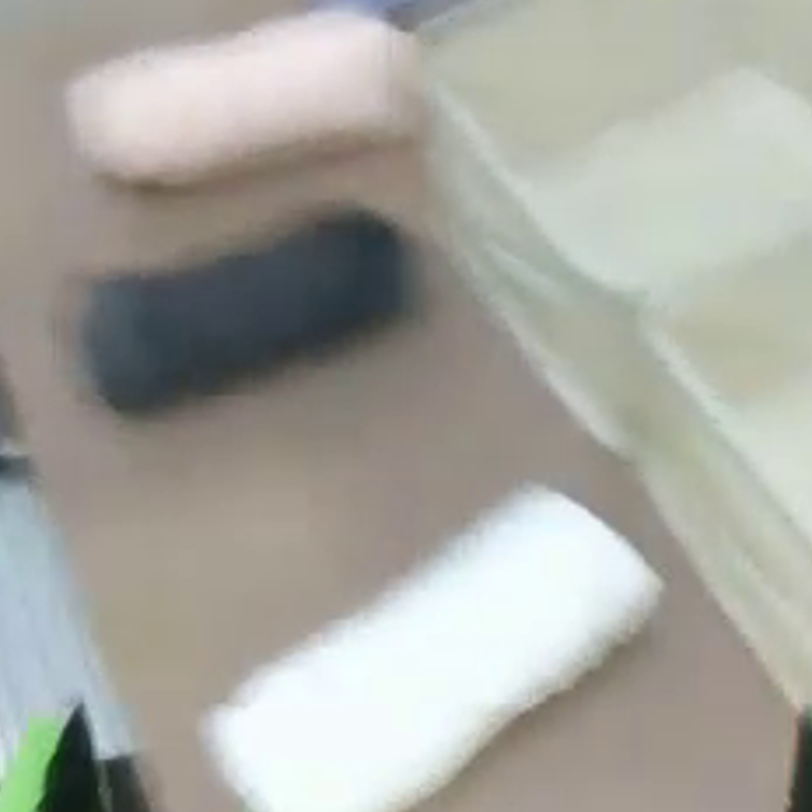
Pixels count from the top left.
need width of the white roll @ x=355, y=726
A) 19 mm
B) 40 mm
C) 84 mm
C
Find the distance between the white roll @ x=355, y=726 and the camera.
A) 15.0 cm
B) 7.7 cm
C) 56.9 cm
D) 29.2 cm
C
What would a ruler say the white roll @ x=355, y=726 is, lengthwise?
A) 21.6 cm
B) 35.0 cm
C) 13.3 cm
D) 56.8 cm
A
